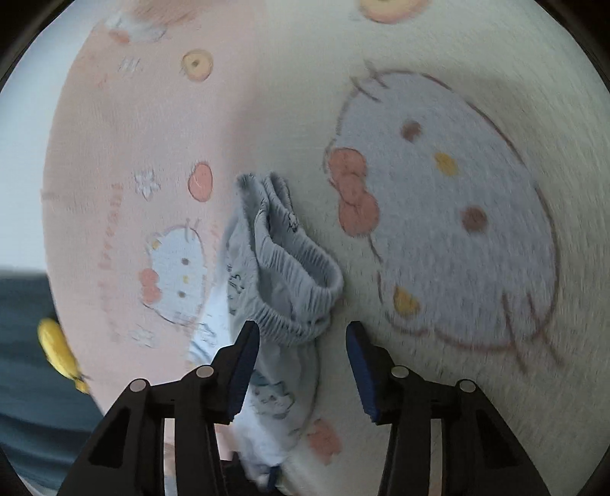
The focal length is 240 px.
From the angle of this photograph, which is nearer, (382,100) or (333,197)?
(382,100)

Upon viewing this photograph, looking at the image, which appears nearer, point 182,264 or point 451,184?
point 451,184

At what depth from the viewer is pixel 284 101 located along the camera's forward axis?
0.176 meters

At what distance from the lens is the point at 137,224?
0.358 metres

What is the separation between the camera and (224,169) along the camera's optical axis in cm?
29.7

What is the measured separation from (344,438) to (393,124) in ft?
0.651

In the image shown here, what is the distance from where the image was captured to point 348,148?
0.123 meters

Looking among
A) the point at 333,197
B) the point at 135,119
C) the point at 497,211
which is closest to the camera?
the point at 497,211

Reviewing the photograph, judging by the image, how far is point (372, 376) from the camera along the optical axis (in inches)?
3.07

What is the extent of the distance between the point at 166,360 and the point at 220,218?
0.340 m

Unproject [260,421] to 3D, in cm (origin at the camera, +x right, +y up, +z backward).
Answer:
(-3.2, -11.8, -14.4)

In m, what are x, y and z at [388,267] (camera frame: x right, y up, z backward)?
(0.041, -0.002, -0.109)

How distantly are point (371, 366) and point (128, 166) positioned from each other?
0.481 meters

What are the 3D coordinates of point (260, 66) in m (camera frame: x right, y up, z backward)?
(-0.052, 0.242, -0.210)

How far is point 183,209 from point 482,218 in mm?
410

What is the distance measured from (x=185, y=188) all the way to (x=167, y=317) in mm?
243

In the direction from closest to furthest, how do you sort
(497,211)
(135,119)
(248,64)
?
(497,211) → (248,64) → (135,119)

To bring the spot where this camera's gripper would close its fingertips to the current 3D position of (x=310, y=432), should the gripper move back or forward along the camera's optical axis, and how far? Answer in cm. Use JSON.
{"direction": "forward", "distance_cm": 3.5}

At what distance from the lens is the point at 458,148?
0.239ft

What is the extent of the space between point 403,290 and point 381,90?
0.107 meters

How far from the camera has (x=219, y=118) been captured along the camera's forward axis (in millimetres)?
297

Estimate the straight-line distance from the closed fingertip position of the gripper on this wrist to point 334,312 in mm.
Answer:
22

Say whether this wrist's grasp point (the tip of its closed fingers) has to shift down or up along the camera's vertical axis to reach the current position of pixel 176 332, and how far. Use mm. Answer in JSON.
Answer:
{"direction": "down", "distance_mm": 97}

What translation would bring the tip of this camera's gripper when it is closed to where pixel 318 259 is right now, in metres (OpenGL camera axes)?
(0.008, 0.038, -0.006)

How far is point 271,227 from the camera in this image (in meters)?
0.149

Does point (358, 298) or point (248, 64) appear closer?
point (358, 298)

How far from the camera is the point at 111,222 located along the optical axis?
343mm
